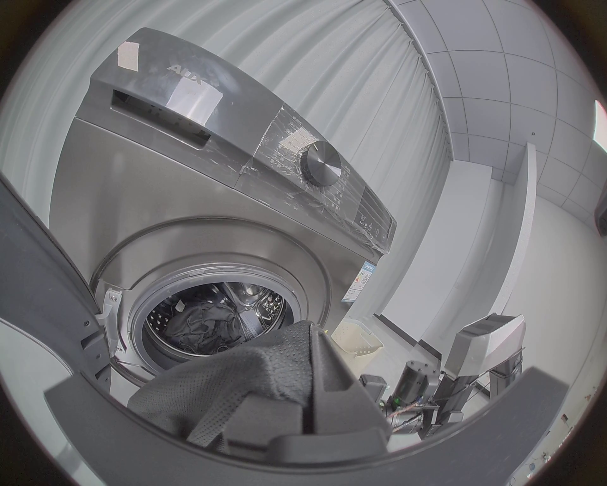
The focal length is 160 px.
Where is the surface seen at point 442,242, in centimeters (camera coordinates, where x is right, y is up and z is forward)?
(190.7, -0.9, 182.9)

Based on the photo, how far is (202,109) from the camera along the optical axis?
11.5cm

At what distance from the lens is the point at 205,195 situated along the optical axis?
6.15 inches

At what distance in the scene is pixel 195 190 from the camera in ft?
0.490

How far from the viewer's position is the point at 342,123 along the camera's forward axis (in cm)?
78.7

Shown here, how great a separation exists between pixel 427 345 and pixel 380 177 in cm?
236.1

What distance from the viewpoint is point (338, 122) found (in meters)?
0.772

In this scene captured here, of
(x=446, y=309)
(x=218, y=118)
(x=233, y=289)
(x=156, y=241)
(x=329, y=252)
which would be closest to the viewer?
(x=218, y=118)

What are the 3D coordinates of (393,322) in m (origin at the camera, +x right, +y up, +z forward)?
(1.302, -1.170, 2.038)

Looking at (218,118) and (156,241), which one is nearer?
(218,118)

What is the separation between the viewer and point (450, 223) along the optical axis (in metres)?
1.791

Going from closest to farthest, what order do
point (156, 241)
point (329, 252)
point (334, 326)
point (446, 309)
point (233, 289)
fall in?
1. point (156, 241)
2. point (329, 252)
3. point (334, 326)
4. point (233, 289)
5. point (446, 309)

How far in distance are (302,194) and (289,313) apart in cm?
24.8

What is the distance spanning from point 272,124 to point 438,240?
2.556 metres

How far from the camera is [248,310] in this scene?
1.962ft

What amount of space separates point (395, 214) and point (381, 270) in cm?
61.1

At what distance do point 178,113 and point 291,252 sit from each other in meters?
0.225

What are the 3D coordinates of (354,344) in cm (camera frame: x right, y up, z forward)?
(33.4, -67.1, 93.6)

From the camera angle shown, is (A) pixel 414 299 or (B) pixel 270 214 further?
(A) pixel 414 299

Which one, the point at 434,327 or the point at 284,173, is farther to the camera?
the point at 434,327

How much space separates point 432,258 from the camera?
1879mm

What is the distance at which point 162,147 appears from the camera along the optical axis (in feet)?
0.377

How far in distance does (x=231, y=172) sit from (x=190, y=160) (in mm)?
45
